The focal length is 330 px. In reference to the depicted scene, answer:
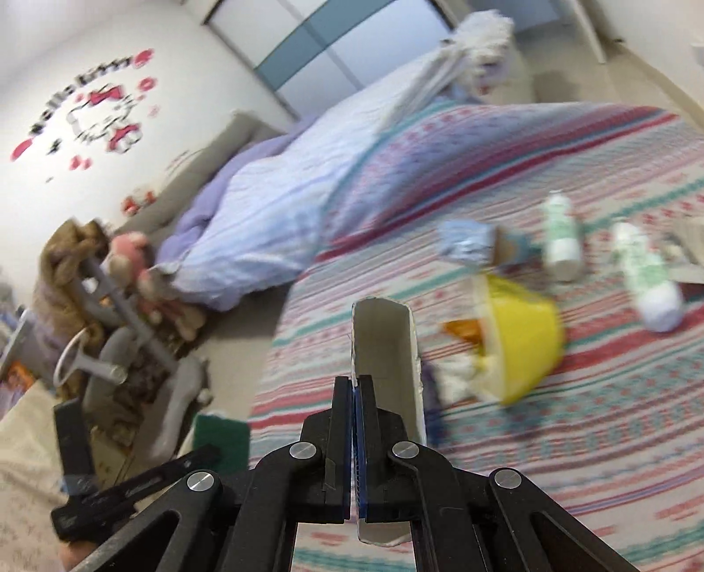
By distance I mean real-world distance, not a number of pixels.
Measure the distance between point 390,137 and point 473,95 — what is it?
14.7 centimetres

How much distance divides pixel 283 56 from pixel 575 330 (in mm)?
2820

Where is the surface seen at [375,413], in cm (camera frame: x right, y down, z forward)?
(0.6, 3.0, 8.3)

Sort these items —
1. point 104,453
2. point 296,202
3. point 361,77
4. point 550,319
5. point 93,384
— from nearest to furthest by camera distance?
point 550,319, point 296,202, point 93,384, point 104,453, point 361,77

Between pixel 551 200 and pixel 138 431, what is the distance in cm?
164.8

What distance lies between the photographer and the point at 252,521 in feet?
0.147

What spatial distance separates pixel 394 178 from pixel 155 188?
1.898 m

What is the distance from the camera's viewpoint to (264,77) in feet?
7.428

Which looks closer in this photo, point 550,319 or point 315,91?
point 550,319

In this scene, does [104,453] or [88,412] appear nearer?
[88,412]

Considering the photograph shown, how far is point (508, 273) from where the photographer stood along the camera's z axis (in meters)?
0.304

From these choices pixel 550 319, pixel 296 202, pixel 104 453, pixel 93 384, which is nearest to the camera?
pixel 550 319

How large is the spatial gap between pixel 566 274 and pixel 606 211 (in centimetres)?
10.4

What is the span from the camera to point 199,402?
1.202m

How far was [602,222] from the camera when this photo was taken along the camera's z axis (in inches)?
10.17

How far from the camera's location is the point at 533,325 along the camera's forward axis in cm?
21.0

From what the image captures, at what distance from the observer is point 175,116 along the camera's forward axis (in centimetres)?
180.0

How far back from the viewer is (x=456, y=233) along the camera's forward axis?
9.37 inches

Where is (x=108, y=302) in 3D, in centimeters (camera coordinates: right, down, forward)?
(-105.7, 1.5, 112.2)

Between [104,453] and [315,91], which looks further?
[315,91]

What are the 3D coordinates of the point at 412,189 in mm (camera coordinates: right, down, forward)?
(83, -154, 434)

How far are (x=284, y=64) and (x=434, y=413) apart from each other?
281.2cm

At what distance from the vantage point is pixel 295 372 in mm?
432
